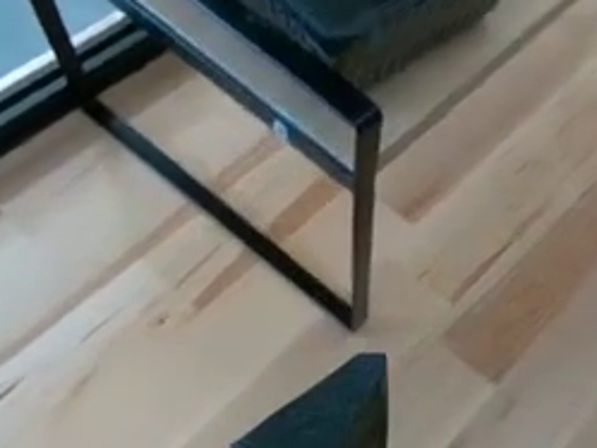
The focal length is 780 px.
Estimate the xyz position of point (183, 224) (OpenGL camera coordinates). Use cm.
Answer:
(-5.8, 0.0, -42.5)

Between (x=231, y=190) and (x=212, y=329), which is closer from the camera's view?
(x=212, y=329)

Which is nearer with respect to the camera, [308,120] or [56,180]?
[308,120]

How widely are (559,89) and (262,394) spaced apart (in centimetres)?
27.0

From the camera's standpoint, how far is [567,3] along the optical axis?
318mm

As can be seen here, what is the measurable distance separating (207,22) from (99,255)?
0.165m

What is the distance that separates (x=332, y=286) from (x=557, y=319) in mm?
120

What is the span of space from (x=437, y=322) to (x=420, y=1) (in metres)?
0.201

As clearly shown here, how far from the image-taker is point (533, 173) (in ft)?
1.459

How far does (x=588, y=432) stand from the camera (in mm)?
360

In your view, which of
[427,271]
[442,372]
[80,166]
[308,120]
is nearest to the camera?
[308,120]

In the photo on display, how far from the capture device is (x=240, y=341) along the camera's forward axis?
38.9cm

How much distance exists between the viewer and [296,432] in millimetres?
79

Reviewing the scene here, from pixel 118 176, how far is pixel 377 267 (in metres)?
0.147

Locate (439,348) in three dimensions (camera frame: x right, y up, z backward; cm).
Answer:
(7.1, -6.3, -38.5)

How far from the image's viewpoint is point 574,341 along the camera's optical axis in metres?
0.386

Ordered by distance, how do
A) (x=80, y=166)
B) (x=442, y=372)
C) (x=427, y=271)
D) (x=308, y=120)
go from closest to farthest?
(x=308, y=120)
(x=442, y=372)
(x=427, y=271)
(x=80, y=166)

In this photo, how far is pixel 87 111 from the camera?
1.515 feet

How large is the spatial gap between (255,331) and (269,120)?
5.44 inches

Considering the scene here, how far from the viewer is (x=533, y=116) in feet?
1.536

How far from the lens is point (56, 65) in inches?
17.92

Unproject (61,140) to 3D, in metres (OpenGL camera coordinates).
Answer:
(-0.125, 0.045, -0.453)
